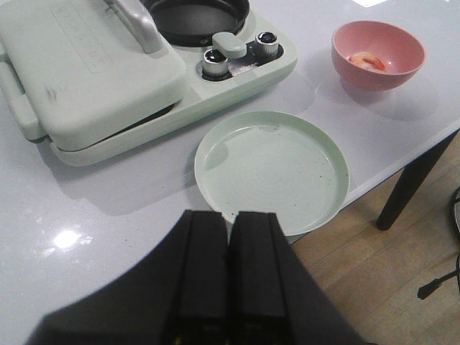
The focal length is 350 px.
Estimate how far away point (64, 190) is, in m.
0.415
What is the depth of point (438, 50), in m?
0.623
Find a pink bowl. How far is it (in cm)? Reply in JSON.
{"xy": [399, 50], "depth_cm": 55.5}
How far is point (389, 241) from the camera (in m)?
1.247
